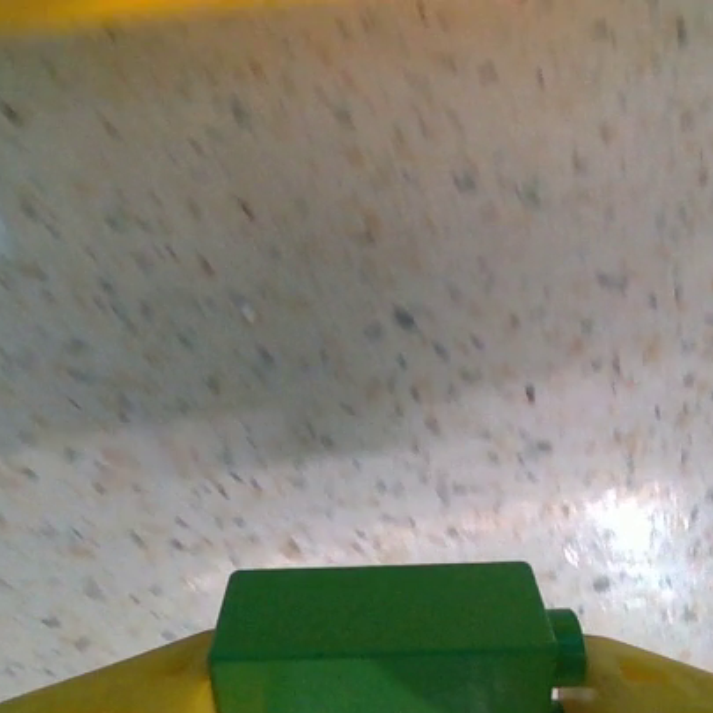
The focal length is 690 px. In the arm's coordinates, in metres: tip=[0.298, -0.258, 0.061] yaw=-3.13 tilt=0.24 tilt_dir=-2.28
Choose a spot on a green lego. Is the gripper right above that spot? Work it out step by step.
Green lego: pixel (384, 703)
Spot straight below the gripper: (403, 673)
Gap right in the picture ≈ -0.004 m
Gap up in the picture ≈ 0.007 m (as if seen from straight overhead; perspective puts the point's pixel below the landing spot)
Picture right, in the arm's axes = (cos(yaw), sin(yaw)) = (cos(-3.13), sin(-3.13)) = (-1.000, -0.012)
Picture up, in the arm's axes = (-sin(yaw), cos(yaw)) = (0.012, -1.000)
Move = gap right × picture right + gap up × picture up = -0.004 × (-1.000, -0.012) + 0.007 × (0.012, -1.000) = (0.004, -0.007) m
Goal = tip + move = (0.298, -0.258) + (0.004, -0.007) = (0.302, -0.265) m
Distance to move = √(0.004² + (-0.007)²) = 0.008 m
Lined up (within 0.02 m)? 0.008 < 0.02, so yes
